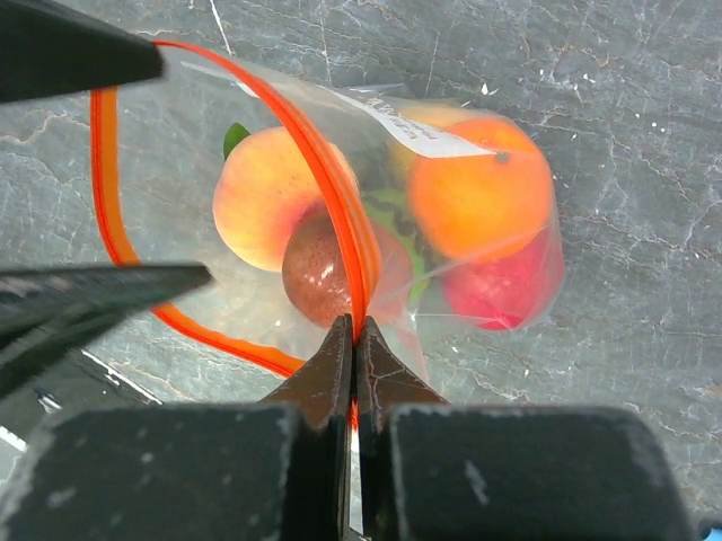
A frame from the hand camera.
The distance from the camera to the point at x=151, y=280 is 121 millimeters.
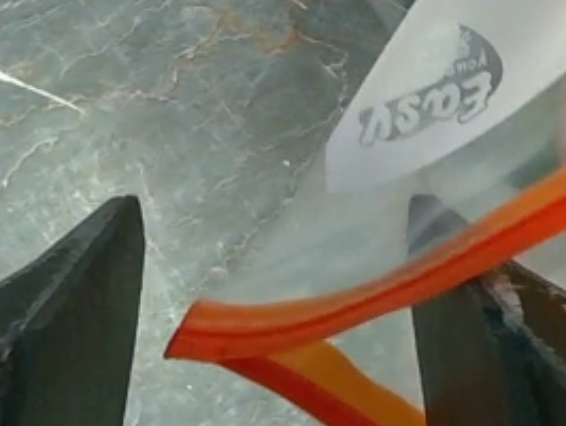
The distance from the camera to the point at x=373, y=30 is 299 millimeters.
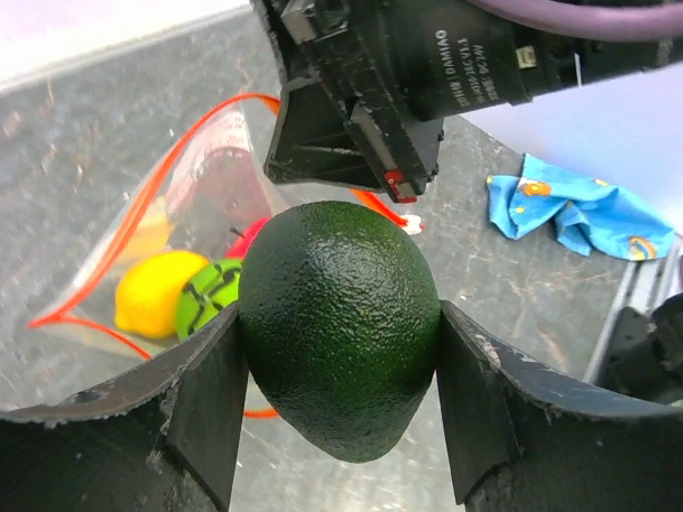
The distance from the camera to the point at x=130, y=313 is 346 millimeters.
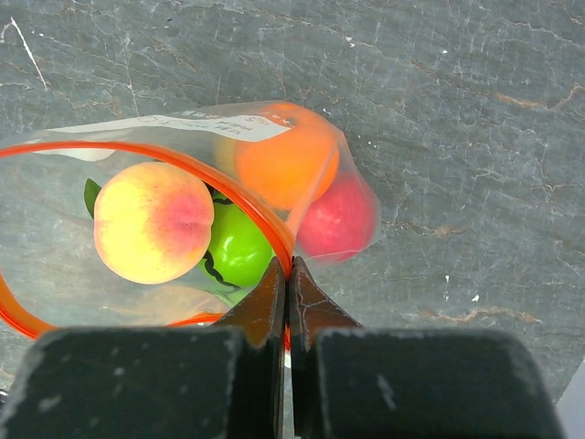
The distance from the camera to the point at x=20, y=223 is 345 millimeters.
